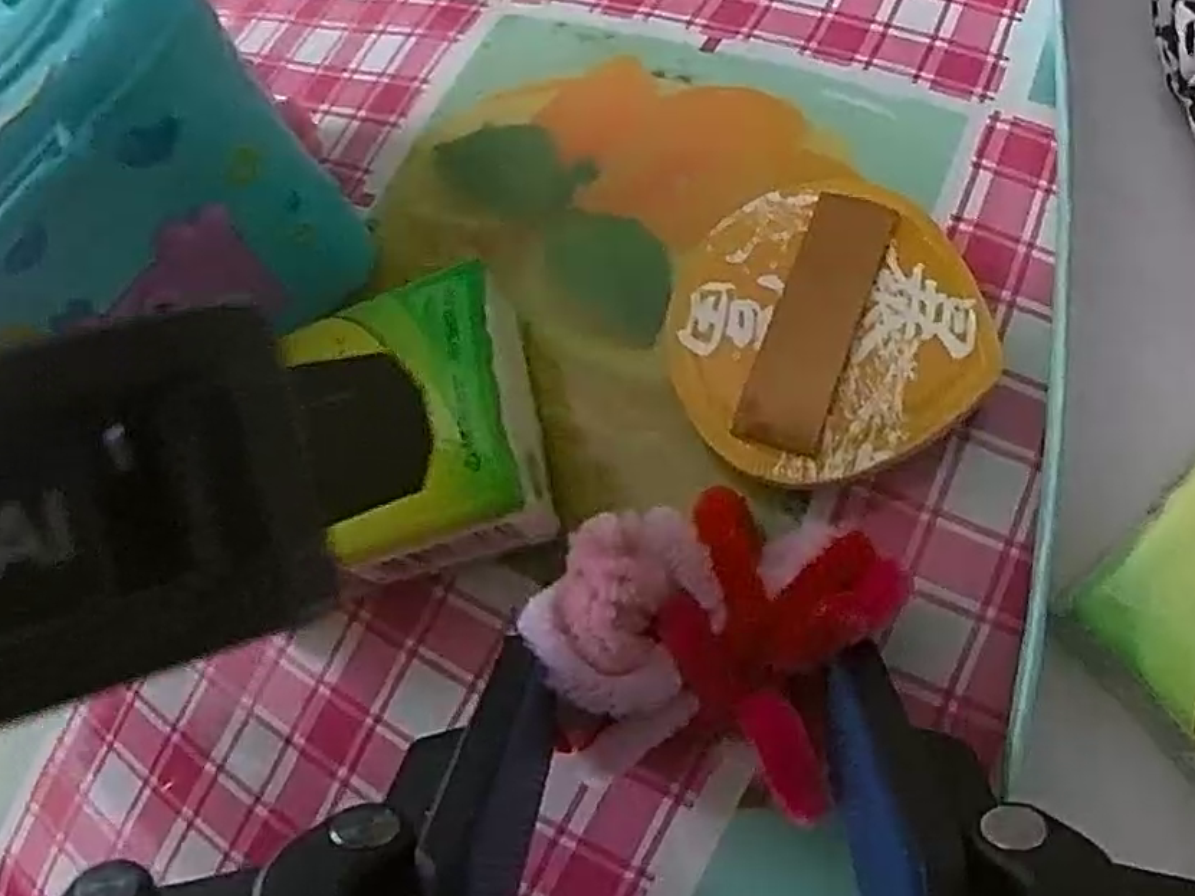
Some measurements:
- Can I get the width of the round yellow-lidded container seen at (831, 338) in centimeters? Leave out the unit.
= 5.0
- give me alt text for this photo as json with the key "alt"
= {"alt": "gripper jaws around a fuzzy pink and red item above a checked table covering, with a yellow rounded container and a green and yellow box nearby"}
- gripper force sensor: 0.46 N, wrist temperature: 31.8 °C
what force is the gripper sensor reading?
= 0.46 N
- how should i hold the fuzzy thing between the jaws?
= grip it lightly so the soft fuzzy loops don't get crushed or bent out of shape.
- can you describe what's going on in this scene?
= two dark jaws are around a fuzzy pink and red item over a pink and white checked surface with an orange and green print. beyond it are a yellow rounded container with white characters, a green and yellow box, and a teal object with printed shapes. a dark, blurry object with pale lettering covers part of the left side.
